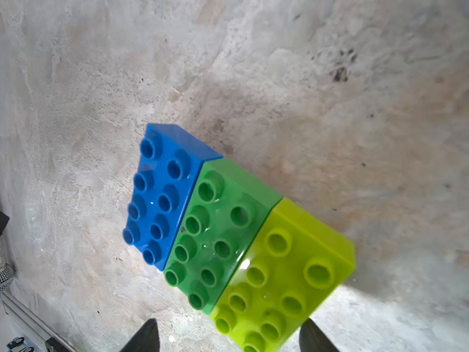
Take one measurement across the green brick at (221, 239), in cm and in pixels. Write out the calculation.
Real size ≈ 3.0 cm
Opposite edges: (183, 216), (244, 253)
Size in the image = √((244 − 183)² + (253 − 216)²) = 71 px
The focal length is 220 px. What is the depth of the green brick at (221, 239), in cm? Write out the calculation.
Distance = focal length × real size ÷ size in the image = 220 × 3.0 ÷ 71 = 9.3 cm
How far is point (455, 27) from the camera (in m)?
0.073
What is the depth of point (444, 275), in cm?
8.9
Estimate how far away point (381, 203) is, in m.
0.095
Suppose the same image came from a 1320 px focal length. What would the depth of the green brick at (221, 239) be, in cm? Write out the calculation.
Distance = focal length × real size ÷ size in the image = 1320 × 3.0 ÷ 71 = 55.8 cm
